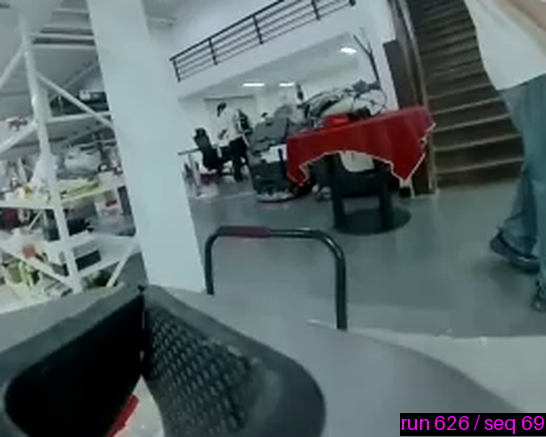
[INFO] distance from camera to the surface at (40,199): 1.4 m.
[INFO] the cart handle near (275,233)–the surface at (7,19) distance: 3.0 m.
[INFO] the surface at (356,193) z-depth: 3.2 m.
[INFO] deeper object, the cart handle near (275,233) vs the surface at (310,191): The surface at (310,191).
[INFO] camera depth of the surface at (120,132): 1.5 m.
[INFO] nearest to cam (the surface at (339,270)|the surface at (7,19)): The surface at (339,270).
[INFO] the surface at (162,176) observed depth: 1.6 m.
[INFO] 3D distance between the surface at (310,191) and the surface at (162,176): 2.4 m.
